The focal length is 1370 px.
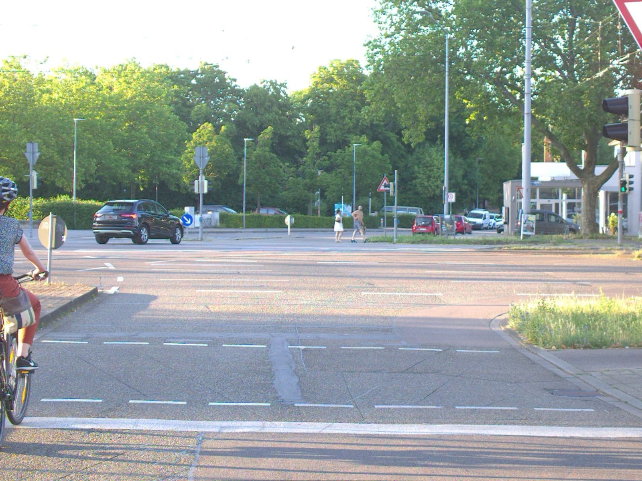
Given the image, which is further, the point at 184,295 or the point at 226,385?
the point at 184,295

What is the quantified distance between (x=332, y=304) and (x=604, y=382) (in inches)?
383

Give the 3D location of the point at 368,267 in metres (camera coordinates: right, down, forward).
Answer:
(1.14, 0.65, 32.60)

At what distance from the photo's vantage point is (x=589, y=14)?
219 feet

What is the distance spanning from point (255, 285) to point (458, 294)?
3.92 m

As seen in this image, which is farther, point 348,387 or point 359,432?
point 348,387

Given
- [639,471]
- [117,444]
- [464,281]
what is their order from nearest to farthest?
1. [639,471]
2. [117,444]
3. [464,281]

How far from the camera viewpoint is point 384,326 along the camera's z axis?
18821mm

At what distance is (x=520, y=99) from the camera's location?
76.5 m

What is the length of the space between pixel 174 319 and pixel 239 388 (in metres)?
6.73

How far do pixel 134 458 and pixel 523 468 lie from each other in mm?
2492

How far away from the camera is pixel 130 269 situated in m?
30.5

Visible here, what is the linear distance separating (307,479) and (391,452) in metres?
1.20

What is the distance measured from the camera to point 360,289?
26.2m

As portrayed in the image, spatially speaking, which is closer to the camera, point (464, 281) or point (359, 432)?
point (359, 432)

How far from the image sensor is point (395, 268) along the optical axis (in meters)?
32.6

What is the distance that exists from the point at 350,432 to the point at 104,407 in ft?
7.16

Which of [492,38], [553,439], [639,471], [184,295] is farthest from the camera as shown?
[492,38]

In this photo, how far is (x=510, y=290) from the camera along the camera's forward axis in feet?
87.2

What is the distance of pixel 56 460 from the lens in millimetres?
8670

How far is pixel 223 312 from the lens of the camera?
67.9 ft

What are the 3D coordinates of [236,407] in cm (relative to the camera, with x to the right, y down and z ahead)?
(-70, 138, 1146)

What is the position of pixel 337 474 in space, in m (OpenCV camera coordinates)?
(0.10, 1.42, 8.38)
